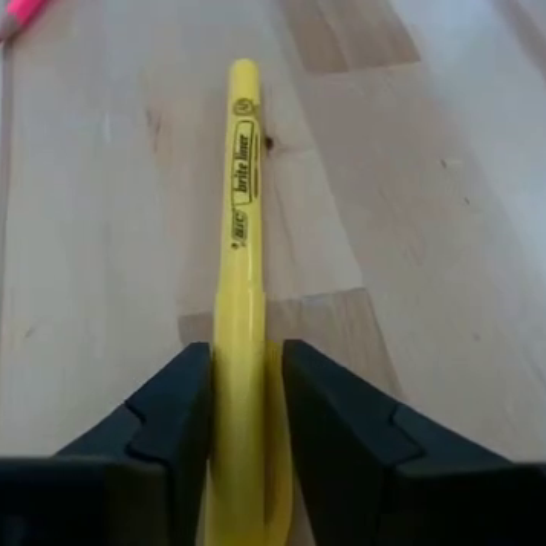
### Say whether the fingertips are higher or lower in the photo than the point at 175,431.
higher

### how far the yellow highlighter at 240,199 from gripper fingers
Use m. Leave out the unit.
0.042

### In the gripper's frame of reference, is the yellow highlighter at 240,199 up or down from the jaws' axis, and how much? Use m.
up: 0.032

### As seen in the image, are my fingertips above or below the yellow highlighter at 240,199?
below

